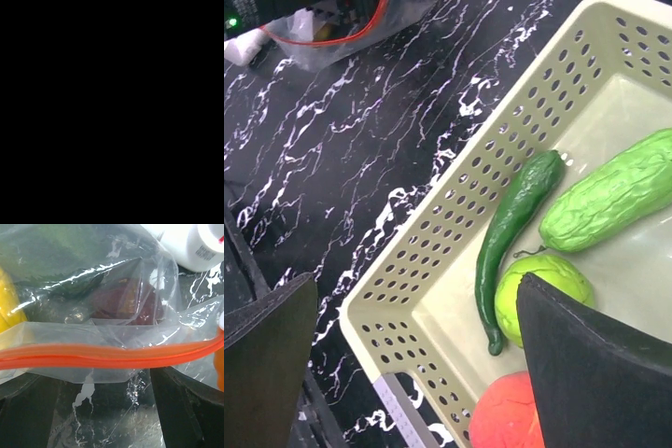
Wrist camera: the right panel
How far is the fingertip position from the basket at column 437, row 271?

205 mm

